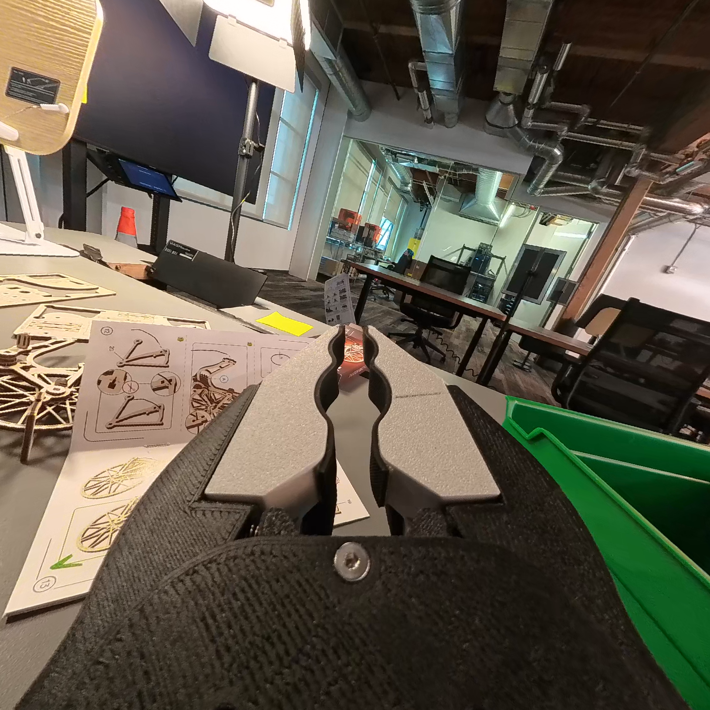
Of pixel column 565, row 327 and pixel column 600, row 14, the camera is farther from pixel column 565, row 327.
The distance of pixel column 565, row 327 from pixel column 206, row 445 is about 529 cm.
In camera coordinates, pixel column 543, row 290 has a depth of 173 cm.
